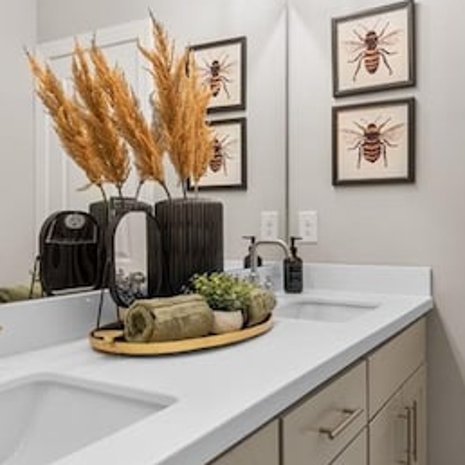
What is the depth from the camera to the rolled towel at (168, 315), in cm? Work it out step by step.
Edges: (122, 324), (214, 313)
Physical span parallel to the image plane: about 18.4 cm
Span in pixels = sqrt((214 - 122)^2 + (324 - 313)^2) = 93 px
Focal length: about 580 px
Distance from the camera = focal length * physical span / span in pixels = 580 * 18.4 / 93 = 114.8 cm
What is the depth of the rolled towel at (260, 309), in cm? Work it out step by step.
Edges: (258, 288), (258, 324)
Physical span parallel to the image plane: about 8.7 cm
Span in pixels = 324 - 288 = 36 px
Distance from the camera = focal length * physical span / span in pixels = 580 * 8.7 / 36 = 140.2 cm
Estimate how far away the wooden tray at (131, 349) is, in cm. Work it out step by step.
Edges: (89, 341), (268, 332)
Physical span parallel to the image plane: about 35.7 cm
Span in pixels = sqrt((268 - 89)^2 + (341 - 332)^2) = 179 px
Distance from the camera = focal length * physical span / span in pixels = 580 * 35.7 / 179 = 115.7 cm
